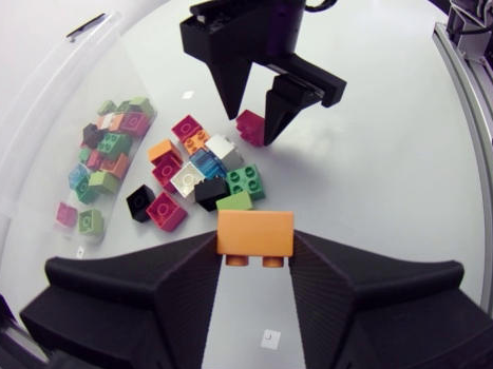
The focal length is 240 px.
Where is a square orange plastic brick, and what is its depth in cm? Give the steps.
Location: (256, 232)
Endpoints: (254, 255), (256, 211)
Size in the image = sqrt((256 - 254)^2 + (255 - 211)^2) = 44 px
Real size ≈ 1.9 cm
Distance = focal length * real size / size in the image = 240 * 1.9 / 44 = 10.4 cm
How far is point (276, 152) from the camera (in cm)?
26.9
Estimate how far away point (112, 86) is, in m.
0.248
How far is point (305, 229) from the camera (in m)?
0.221
